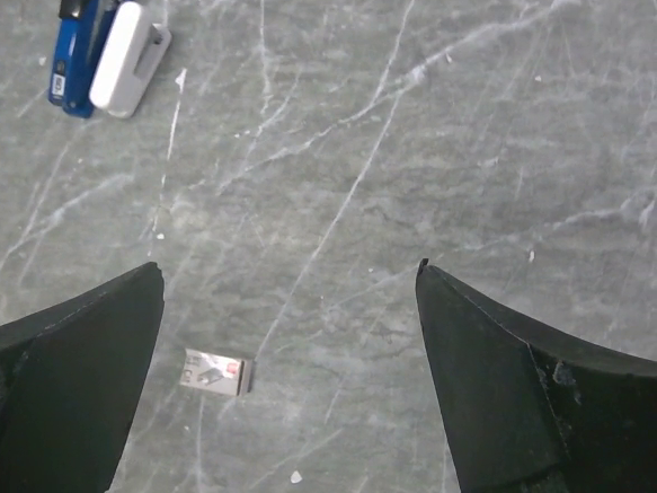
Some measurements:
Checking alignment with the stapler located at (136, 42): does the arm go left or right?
It's left for the stapler located at (136, 42).
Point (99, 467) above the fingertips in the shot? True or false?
False.
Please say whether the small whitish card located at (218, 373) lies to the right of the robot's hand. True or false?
false
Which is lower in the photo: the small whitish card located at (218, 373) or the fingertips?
The small whitish card located at (218, 373) is lower in the photo.
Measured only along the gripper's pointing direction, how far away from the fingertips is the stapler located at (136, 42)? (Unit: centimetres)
Something like 31.4 cm.
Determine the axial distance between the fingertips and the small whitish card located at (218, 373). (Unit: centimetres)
Approx. 5.8 cm.
